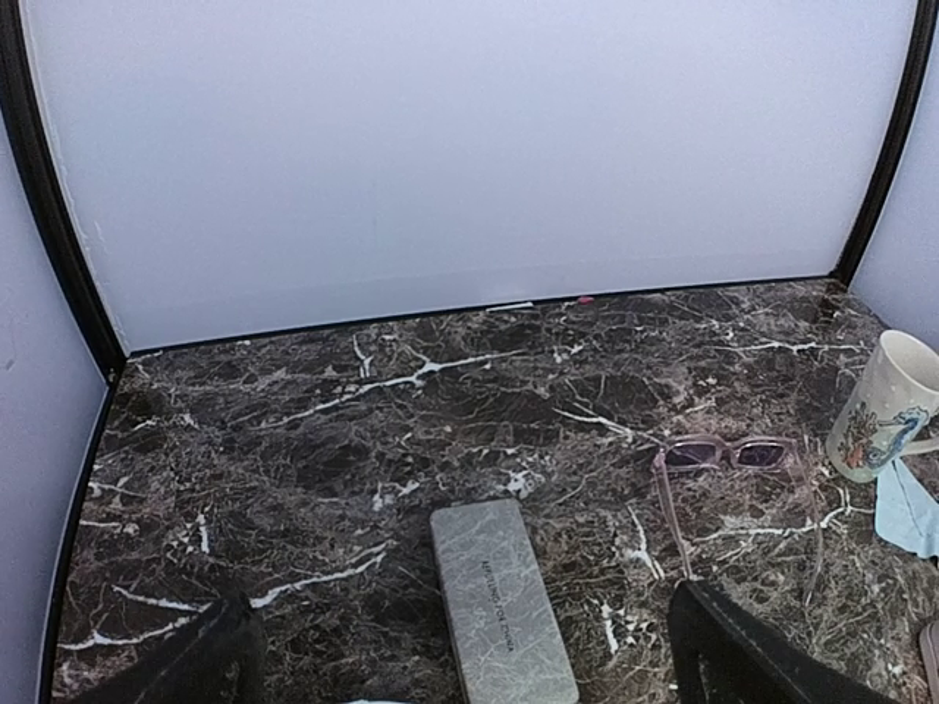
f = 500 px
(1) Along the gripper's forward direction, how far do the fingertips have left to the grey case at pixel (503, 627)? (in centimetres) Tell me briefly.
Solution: Estimated 13 cm.
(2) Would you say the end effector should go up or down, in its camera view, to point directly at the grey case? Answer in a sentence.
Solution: The gripper should go down.
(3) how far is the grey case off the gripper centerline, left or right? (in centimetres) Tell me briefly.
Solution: 3 cm to the right.
